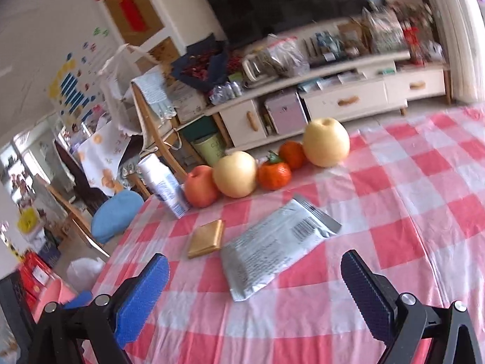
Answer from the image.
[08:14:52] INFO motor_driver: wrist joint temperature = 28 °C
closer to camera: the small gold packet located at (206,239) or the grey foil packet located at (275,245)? grey foil packet
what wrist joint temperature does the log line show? the log shows a wrist joint temperature of 28 °c.
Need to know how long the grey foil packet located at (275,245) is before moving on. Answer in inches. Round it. 6
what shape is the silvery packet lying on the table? it's a flat rectangle.
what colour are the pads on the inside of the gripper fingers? blue
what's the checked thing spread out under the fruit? it's a tablecloth.
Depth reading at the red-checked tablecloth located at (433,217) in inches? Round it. 7
